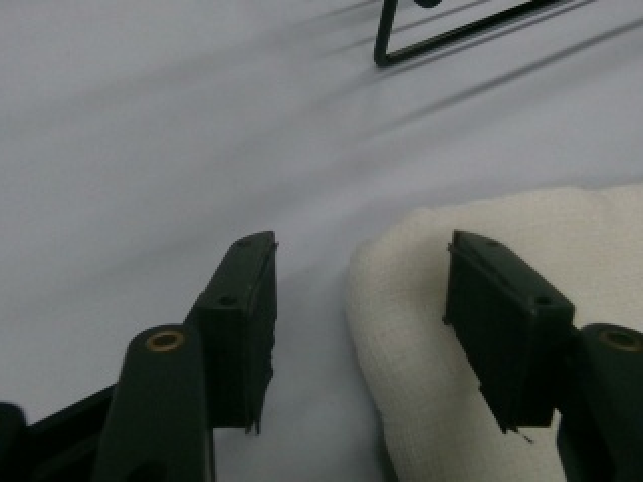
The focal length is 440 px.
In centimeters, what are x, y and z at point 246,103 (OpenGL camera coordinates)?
(-2.6, 4.8, -15.1)

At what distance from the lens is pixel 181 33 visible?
6.40 inches

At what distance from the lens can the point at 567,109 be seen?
162mm

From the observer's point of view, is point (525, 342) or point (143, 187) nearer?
point (525, 342)

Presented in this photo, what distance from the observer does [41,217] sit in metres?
0.13

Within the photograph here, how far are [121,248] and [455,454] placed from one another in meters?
0.10

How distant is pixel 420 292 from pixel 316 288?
3.6cm

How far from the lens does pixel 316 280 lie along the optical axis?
0.13 meters

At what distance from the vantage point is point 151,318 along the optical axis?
0.392ft

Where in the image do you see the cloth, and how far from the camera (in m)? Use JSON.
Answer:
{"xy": [615, 250], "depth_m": 0.124}

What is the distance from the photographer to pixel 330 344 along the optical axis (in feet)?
0.39

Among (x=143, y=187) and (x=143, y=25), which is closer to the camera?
(x=143, y=187)

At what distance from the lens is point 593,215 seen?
4.84 inches

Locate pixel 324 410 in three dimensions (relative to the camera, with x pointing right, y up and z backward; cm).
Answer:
(0.1, -4.4, -11.3)

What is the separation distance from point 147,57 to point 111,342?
0.10 meters

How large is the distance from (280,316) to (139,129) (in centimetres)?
7.9

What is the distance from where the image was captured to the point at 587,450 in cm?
6.0

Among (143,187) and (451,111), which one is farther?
(451,111)
